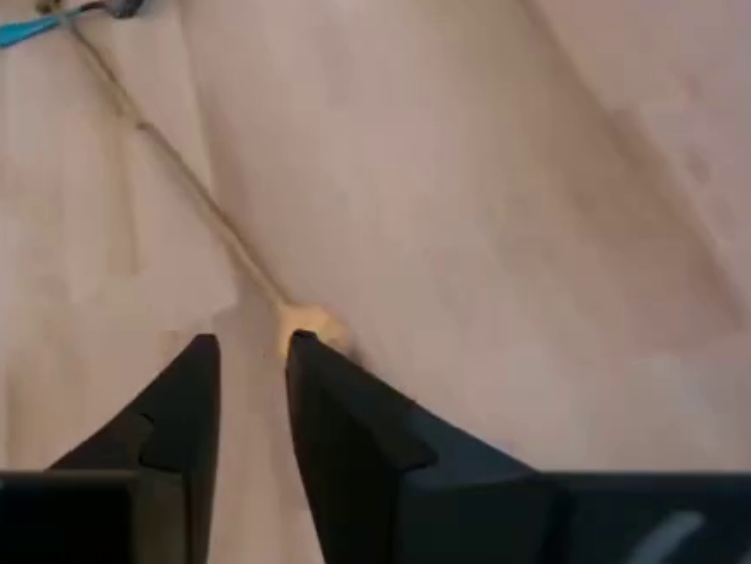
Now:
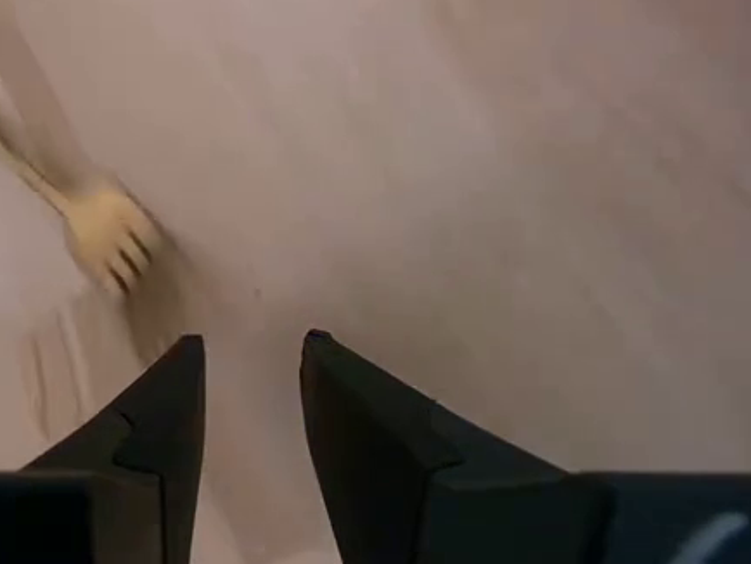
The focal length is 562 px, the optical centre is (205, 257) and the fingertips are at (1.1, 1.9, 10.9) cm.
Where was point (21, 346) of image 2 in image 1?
[164, 339]
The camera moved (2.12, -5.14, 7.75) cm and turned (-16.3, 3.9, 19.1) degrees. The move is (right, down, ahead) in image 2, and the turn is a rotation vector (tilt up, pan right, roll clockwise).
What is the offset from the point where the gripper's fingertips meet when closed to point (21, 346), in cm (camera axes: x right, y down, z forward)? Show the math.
Same point in image 1: (164, 339)
Lens distortion: small
With the camera's turn undone = (164, 339) rotated by (16.3, -3.9, -19.1) degrees = (129, 196)
Disparity in y = 196 - 346 = -150 px
Pixels from centre = 196 - 257 = -61 px
Depth = (focal length · move down - pixels from centre · move ahead) / disparity = (562 · (-5.14) - (-61) · 7.75) / (-150) = (-2888.68 - (-472.75)) / (-150) = -2415.93 / (-150) = 16.1 cm
Right of the camera = (x - centre x) · depth / focal length = (21 - 205) · 16.1 / 562 = -5.3 cm
Down from the camera = (y - centre y) · depth / focal length = (346 - 257) · 16.1 / 562 = 2.5 cm
From the fingertips = (right, down, depth) - fingertips = (-5.3, 2.5, 16.1) - (1.1, 1.9, 10.9) = (-6.4, 0.6, 5.2) cm
Between the fingers? no
